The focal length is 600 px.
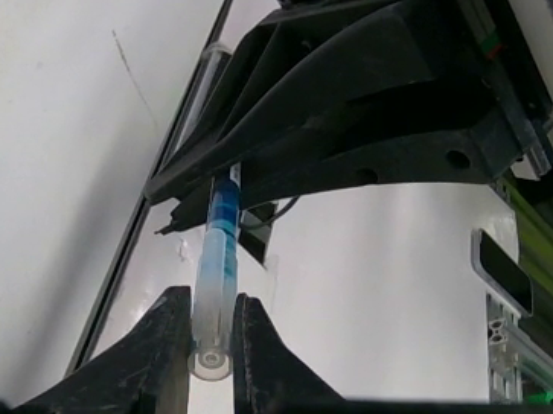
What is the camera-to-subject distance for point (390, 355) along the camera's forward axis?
2.099 feet

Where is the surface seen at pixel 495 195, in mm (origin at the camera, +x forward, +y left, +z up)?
(999, -355, 17)

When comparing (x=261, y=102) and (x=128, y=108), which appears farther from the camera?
(x=128, y=108)

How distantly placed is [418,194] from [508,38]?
26.30 inches

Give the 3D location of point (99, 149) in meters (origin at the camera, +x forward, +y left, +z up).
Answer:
(0.476, 0.142, 0.046)

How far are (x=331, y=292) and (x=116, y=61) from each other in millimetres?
304

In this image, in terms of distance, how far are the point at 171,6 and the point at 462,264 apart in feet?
1.656

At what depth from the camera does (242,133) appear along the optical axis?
0.194 meters

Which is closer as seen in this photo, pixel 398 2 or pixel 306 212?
pixel 398 2

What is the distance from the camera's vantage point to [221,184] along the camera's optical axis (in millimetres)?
198

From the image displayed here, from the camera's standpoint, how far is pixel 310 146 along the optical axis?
203 millimetres

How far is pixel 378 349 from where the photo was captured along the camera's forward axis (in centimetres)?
62.9

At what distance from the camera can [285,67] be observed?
20.6 centimetres

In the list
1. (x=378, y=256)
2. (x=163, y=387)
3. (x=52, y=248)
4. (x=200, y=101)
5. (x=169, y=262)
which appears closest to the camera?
(x=163, y=387)

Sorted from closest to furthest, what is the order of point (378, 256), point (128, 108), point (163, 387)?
point (163, 387) → point (128, 108) → point (378, 256)

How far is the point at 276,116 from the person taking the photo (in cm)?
18.9

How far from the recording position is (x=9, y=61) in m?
0.448

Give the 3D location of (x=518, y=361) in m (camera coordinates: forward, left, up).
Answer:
(0.818, -0.327, -0.210)

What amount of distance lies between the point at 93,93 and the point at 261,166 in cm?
32.8

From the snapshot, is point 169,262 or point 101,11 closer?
point 169,262

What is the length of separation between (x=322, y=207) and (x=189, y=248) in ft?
0.672

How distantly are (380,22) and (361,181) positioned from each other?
5.9cm

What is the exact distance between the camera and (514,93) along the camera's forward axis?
0.167 metres
